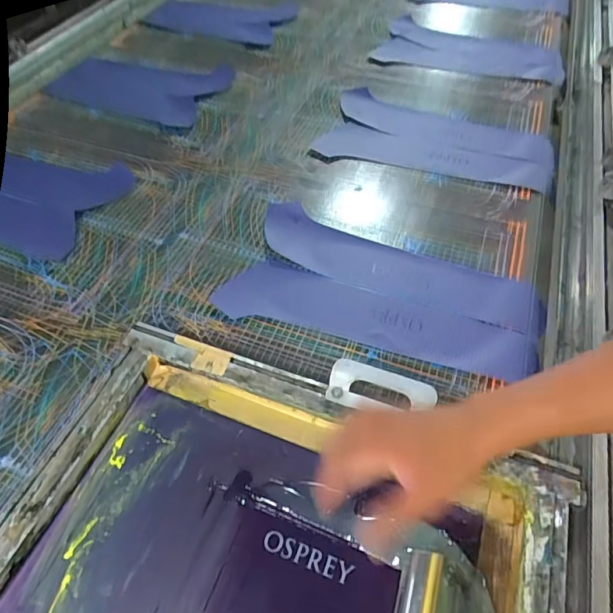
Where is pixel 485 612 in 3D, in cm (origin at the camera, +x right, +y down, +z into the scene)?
(16.8, 28.7, 42.9)

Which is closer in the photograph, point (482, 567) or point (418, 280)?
point (482, 567)

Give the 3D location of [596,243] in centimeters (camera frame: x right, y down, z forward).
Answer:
(45.4, -9.9, 71.5)

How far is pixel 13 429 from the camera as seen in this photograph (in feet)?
1.804

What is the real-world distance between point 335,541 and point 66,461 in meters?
0.300

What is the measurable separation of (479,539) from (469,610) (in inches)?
2.58

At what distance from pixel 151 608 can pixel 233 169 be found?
67.8 centimetres

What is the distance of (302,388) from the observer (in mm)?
546

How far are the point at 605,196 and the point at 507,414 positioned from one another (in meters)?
0.551

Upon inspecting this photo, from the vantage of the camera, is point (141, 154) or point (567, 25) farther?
point (567, 25)

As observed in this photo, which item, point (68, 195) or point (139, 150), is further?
point (139, 150)

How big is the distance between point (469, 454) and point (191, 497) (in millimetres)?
300

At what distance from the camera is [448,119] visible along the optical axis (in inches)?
36.72

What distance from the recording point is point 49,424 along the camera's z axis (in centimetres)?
55.4

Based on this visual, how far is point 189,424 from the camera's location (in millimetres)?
545

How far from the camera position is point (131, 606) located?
43.7cm

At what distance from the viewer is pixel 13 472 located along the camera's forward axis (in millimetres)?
518

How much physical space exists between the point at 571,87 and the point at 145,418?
1114 mm

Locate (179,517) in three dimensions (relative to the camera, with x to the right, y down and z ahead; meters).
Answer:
(-0.134, 0.224, 0.484)

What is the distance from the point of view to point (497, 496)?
488mm

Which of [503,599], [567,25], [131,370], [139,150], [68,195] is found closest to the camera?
[503,599]

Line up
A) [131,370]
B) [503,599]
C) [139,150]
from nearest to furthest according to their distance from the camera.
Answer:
[503,599], [131,370], [139,150]

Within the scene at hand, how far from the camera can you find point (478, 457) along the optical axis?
1.196 ft
